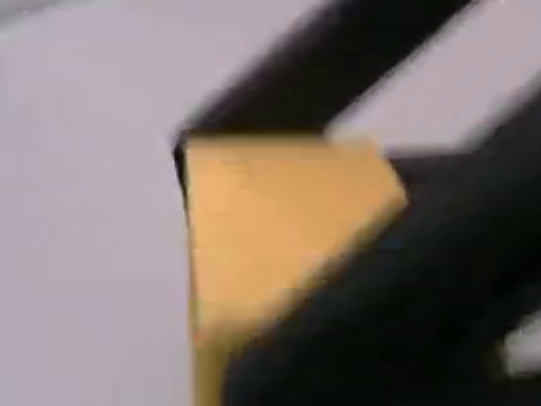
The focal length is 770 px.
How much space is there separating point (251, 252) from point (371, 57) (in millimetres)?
28

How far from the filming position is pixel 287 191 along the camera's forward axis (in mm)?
72

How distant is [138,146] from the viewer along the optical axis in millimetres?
355

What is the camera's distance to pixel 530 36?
41.5cm

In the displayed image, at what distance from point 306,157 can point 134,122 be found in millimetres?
293

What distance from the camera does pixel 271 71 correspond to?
78 mm

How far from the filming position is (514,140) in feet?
0.141

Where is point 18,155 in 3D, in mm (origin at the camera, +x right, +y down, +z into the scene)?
(-108, -21, 350)

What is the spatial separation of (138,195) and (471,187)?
0.300m

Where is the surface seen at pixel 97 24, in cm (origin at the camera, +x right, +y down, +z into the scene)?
(-8.9, -9.3, 41.2)

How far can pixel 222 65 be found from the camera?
393 millimetres

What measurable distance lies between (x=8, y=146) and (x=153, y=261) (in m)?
0.093

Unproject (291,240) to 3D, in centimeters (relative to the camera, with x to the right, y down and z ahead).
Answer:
(0.2, 0.3, 6.4)

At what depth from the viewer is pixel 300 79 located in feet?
0.258

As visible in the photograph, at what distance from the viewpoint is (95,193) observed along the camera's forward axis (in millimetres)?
337

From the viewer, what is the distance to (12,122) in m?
0.363

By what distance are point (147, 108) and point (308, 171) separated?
303mm

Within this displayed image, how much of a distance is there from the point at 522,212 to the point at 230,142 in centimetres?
4.3
